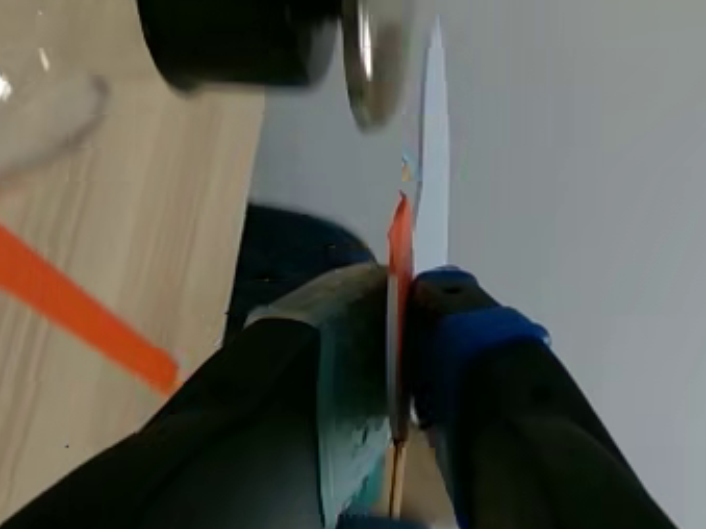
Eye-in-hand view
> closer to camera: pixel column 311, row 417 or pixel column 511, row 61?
pixel column 311, row 417
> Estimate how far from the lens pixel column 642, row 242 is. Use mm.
approximately 872 millimetres
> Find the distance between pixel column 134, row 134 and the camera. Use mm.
approximately 410 millimetres
